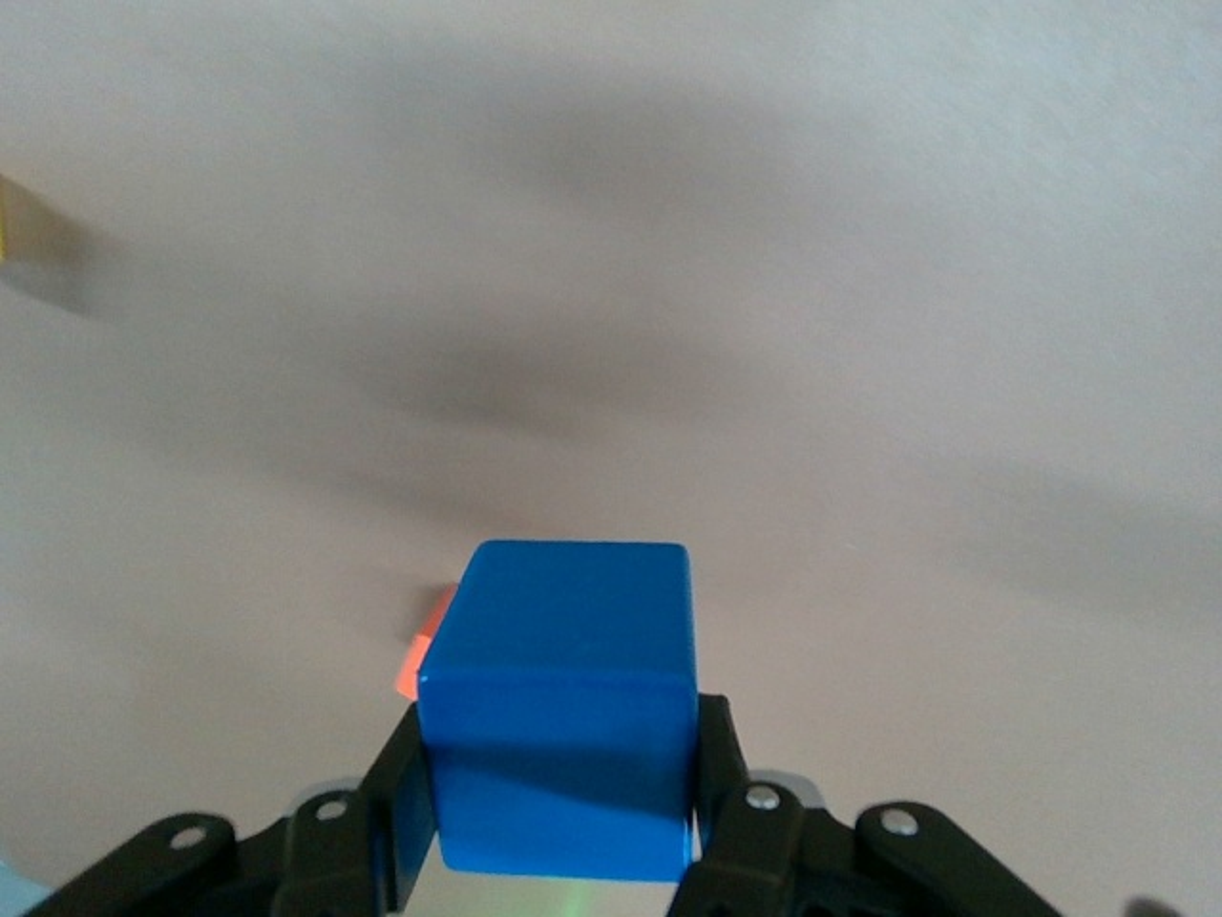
Query: What would you say the width of the blue block at (x=558, y=673) is, in inches? Return JSON.
Result: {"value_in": 1.9}
Query: Checking: how far is the blue block at (x=558, y=673) from my camera right now, in inches? Return JSON.
Result: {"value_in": 5.1}
